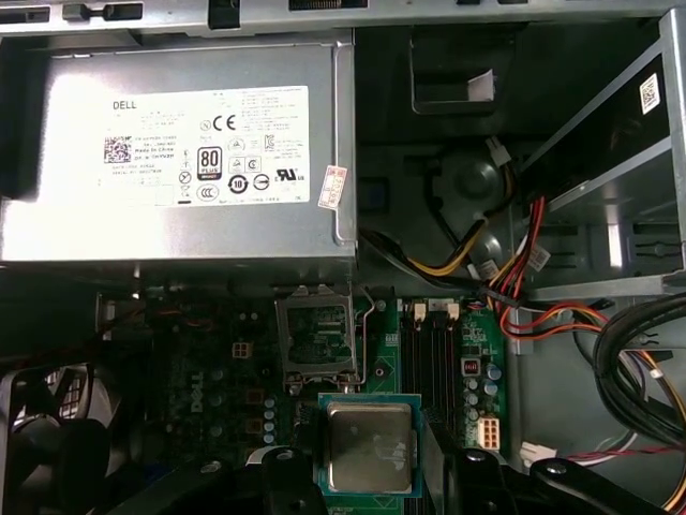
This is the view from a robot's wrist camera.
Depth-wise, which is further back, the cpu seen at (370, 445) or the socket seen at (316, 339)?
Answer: It's the socket.
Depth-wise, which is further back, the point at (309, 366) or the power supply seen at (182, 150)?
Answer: It's the point at (309, 366).
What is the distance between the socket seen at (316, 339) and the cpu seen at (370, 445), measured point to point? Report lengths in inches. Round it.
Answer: It's about 5 in.
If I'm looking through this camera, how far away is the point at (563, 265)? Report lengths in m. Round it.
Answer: Its depth is about 0.28 m.
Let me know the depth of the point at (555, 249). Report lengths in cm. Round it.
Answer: Close to 28 cm.
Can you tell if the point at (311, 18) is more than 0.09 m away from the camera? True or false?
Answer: True
